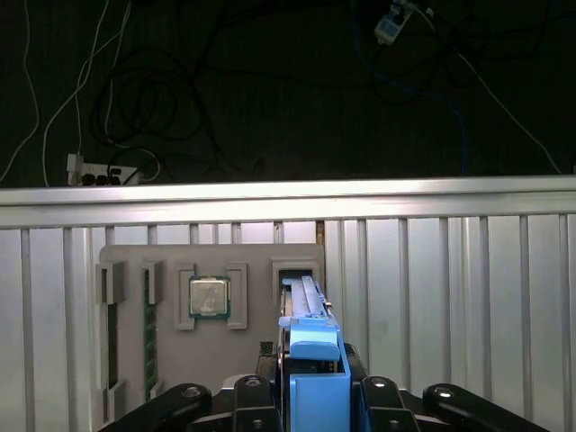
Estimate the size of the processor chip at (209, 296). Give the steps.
True size ≈ 3.6 cm
Edges: (209, 277), (209, 317)
Size in the image = 317 - 277 = 40 px
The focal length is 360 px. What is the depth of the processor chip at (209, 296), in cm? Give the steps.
Depth = focal length * true size / size in the image = 360 * 3.6 / 40 = 32.4 cm
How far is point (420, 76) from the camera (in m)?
1.188
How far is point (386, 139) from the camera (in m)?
1.188
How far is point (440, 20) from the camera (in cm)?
118.1
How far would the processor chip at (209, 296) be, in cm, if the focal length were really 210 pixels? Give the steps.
Depth = focal length * true size / size in the image = 210 * 3.6 / 40 = 18.9 cm
